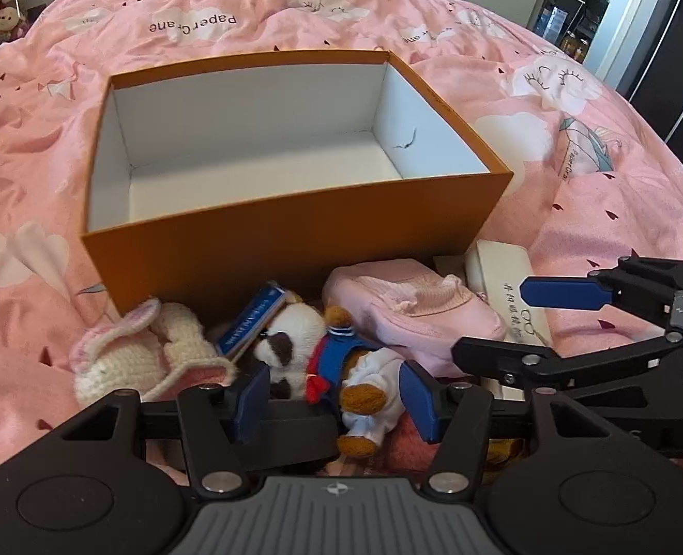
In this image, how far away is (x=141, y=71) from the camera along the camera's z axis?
29.0 centimetres

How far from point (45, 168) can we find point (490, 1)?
258.0 centimetres

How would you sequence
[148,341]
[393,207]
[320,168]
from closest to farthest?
[148,341] < [393,207] < [320,168]

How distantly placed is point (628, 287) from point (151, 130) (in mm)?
423

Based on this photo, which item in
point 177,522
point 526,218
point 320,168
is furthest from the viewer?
point 320,168

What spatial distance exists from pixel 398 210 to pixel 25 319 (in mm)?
273

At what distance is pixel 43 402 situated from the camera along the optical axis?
15.0 centimetres

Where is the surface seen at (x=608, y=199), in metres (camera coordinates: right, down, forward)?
(0.266, -0.078, 0.311)

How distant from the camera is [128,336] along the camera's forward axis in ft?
0.624

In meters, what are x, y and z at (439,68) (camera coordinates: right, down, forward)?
(0.161, -0.340, 0.547)

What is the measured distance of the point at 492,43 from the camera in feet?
2.597

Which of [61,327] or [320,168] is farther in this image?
[320,168]

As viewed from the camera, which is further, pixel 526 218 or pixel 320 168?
pixel 320 168

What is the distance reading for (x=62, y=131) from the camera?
36.2cm

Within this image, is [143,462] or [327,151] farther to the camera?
[327,151]

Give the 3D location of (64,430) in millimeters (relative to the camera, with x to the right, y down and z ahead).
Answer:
(-61, 34, 65)

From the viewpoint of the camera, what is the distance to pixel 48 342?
0.644ft

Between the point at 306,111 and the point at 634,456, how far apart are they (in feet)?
1.415

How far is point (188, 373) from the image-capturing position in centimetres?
19.7

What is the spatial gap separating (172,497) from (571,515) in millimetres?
66

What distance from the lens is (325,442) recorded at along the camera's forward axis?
0.615ft

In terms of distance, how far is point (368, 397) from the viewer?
0.180 m

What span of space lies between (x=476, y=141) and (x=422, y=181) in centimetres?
9.4
